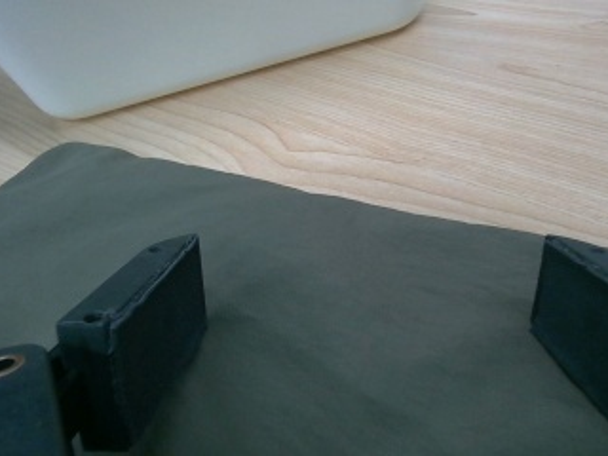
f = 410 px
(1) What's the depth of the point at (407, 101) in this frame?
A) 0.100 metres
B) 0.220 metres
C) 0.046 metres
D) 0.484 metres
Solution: B
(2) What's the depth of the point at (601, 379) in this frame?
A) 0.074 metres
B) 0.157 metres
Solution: A
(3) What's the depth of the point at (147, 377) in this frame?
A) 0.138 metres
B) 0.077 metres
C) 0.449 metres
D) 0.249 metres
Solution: B
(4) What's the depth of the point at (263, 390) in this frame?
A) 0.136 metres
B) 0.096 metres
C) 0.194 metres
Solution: B
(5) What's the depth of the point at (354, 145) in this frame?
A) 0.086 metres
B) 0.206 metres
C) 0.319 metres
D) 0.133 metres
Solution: B
